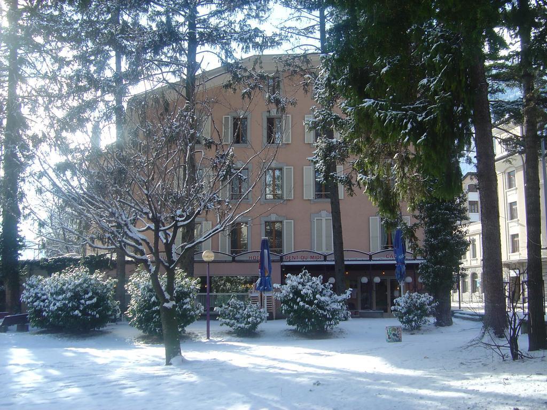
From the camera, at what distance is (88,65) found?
15.5 m

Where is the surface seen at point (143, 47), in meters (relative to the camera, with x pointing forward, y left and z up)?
(15.81, 4.05, 4.94)

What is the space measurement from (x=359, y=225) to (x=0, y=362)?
19.8 metres

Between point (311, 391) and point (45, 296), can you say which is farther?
point (45, 296)

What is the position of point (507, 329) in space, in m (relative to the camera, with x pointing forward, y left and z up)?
(9.72, -4.50, -2.40)

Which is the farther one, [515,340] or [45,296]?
[45,296]

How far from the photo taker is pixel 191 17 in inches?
677

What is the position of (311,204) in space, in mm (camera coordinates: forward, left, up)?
(27656, -2062, 15)

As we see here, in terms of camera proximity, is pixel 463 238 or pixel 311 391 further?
pixel 463 238

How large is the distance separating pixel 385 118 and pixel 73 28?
11492mm

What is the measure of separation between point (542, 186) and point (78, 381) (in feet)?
125

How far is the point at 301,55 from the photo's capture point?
18312 mm

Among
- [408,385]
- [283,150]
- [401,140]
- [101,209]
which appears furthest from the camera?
[283,150]

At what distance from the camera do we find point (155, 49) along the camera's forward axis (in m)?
16.4

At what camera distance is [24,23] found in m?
21.1

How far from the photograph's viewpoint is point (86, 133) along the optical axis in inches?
481

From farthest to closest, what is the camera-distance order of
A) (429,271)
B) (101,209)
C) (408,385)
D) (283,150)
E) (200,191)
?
(283,150) > (429,271) > (200,191) > (101,209) > (408,385)

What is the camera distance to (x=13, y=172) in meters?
19.5

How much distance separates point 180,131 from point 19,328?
981 cm

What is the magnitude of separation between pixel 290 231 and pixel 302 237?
2.31 feet

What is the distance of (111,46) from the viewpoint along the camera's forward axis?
15945mm

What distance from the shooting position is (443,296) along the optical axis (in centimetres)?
1658

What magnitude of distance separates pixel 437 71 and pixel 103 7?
1189 centimetres
